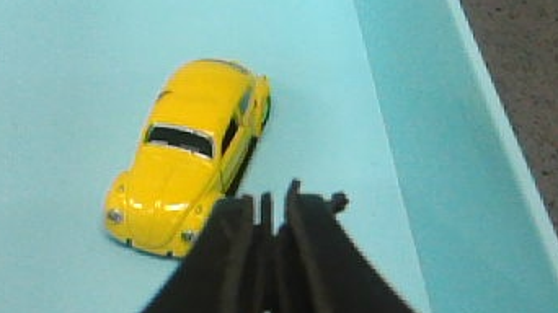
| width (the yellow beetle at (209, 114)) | 46 mm. |
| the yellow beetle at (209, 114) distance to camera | 331 mm. |
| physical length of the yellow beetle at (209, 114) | 90 mm. |
